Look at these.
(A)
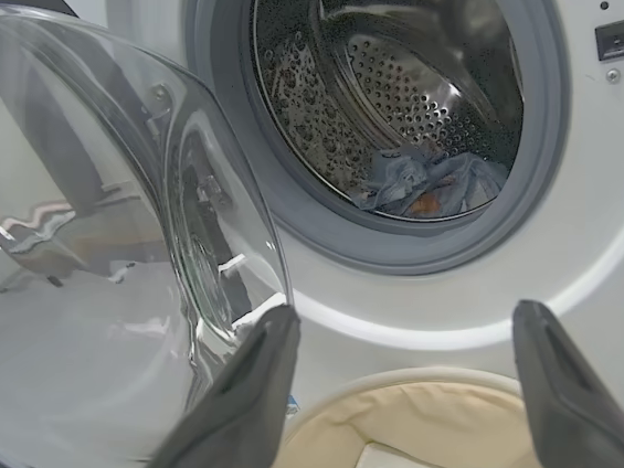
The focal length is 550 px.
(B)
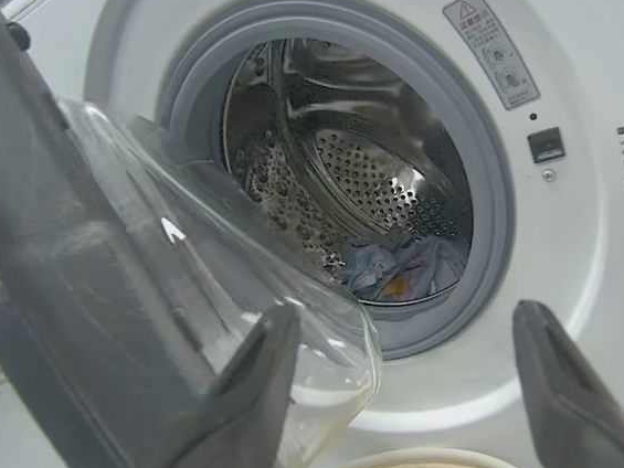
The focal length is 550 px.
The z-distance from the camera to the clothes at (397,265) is 24.4 inches.
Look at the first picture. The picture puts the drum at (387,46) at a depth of 30.8 inches.
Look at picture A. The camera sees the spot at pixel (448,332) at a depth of 20.7 inches.
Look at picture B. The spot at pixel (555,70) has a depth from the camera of 13.2 inches.
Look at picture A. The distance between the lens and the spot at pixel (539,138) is 14.8 inches.
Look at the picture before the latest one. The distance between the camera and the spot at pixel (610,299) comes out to 15.4 inches.
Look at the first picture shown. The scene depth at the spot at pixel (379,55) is 31.5 inches.
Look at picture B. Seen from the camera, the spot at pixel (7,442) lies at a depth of 68.7 inches.
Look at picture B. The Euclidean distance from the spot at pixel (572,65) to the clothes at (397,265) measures 13.3 inches.
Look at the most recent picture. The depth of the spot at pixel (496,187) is 15.5 inches.
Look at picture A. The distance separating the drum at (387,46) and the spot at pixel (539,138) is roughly 18.0 inches.
